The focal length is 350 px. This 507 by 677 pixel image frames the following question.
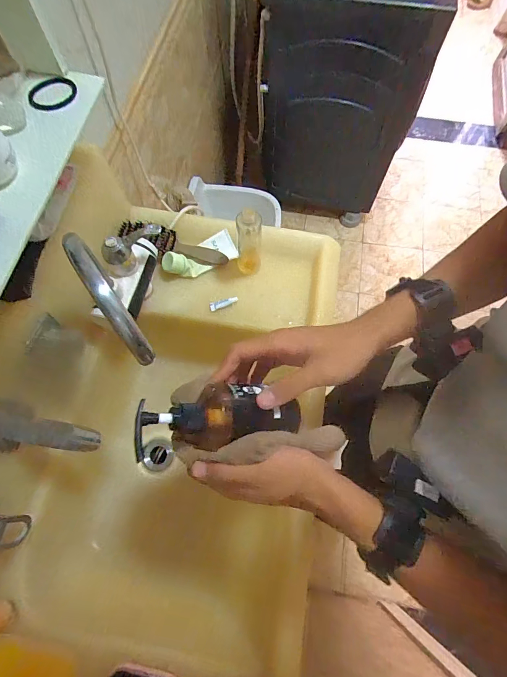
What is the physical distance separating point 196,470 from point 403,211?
1.80 metres

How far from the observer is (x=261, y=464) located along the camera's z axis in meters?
0.29

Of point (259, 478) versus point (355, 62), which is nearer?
point (259, 478)

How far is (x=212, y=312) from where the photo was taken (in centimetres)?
64.6

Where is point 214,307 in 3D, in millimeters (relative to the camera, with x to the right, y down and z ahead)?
(-73, -57, 646)

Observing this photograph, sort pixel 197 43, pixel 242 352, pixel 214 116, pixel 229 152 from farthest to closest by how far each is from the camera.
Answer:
pixel 229 152, pixel 214 116, pixel 197 43, pixel 242 352

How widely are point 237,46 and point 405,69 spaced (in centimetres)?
67.0

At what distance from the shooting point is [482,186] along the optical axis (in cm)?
174.5

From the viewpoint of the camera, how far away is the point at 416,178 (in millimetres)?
1787

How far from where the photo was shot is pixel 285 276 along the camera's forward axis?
0.68 m

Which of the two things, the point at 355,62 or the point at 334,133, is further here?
the point at 334,133

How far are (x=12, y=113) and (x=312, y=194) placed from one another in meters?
1.42

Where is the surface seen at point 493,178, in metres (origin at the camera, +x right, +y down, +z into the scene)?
(1.186, -0.791, 1.723)

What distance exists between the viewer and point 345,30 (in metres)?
1.02

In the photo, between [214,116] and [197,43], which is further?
[214,116]

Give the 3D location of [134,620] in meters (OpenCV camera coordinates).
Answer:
(-0.170, 0.404, 0.498)

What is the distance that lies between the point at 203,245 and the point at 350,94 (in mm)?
919

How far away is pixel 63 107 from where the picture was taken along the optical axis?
45.6cm

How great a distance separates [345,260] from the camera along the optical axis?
163.3 centimetres

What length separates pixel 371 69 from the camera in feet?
3.58

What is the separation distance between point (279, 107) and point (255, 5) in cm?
33.8

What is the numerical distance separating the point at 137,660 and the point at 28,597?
17.1 centimetres

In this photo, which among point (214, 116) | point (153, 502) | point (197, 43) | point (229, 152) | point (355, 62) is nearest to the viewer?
point (153, 502)
